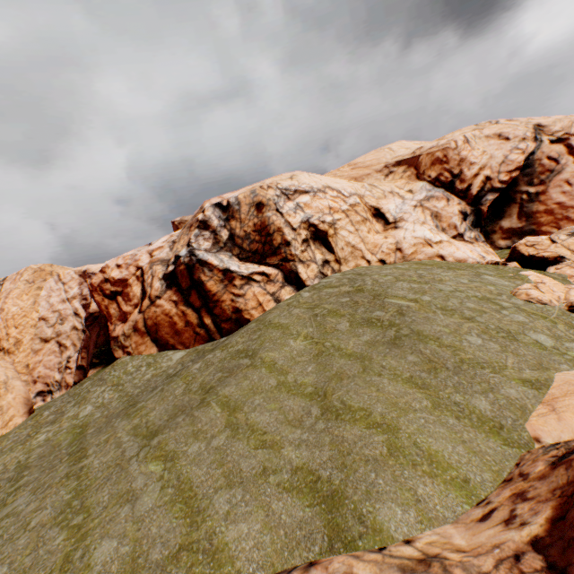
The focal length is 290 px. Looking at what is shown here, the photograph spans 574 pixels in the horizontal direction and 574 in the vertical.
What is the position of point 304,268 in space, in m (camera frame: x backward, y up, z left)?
(-25.95, 1.66, -1.58)

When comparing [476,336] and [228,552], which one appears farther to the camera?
[476,336]

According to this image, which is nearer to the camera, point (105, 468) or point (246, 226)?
point (105, 468)

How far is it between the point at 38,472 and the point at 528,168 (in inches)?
2024

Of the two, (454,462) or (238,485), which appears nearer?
(454,462)

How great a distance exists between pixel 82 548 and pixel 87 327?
36.4m

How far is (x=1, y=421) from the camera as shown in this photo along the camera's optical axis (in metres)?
26.8

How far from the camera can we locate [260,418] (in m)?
12.4

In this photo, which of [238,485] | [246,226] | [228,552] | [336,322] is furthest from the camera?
[246,226]

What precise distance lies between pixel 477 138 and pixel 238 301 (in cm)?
3468

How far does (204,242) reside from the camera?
2809cm

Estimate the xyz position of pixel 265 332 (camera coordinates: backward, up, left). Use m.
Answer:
(-19.83, -3.13, 1.52)

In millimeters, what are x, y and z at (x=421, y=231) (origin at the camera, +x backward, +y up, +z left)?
(-31312, 6018, -14727)

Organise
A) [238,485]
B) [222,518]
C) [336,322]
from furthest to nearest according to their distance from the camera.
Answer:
[336,322]
[238,485]
[222,518]

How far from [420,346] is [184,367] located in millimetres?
16891

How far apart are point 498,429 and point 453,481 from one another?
10.6 feet

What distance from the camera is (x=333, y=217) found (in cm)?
2806

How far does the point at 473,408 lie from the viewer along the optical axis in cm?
1077

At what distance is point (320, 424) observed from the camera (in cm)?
1111

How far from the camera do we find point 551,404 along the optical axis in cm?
1029

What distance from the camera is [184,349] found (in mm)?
27875

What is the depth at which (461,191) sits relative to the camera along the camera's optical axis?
1324 inches

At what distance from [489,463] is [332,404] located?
5.34 m
